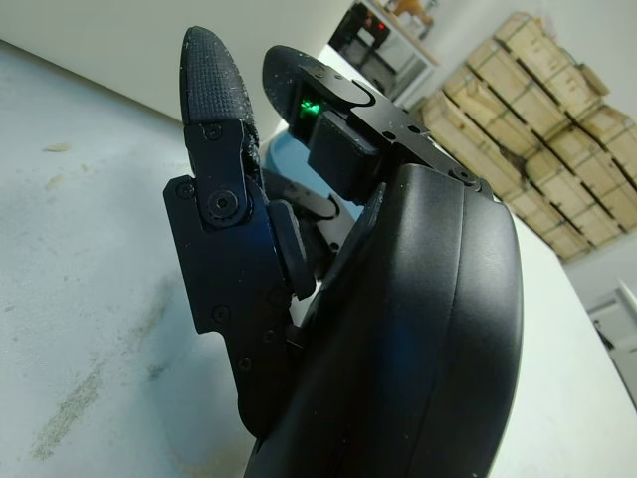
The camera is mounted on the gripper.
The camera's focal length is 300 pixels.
Operator: Which is closer: point x=524, y=63, point x=74, y=25?
Robot: The nearer one is point x=74, y=25.
Operator: Would you say point x=490, y=161 or point x=54, y=74 is farther from the camera?
Robot: Point x=490, y=161 is the more distant one.
Operator: For this image, determine the depth of point x=252, y=337.
Robot: About 7 centimeters.
Operator: Tell me how far into the scene point x=54, y=351 sits, measured from the camera.
Robot: The depth is 8 centimeters.
Operator: What is the distance between the camera and point x=502, y=69?
Robot: 268 centimeters.
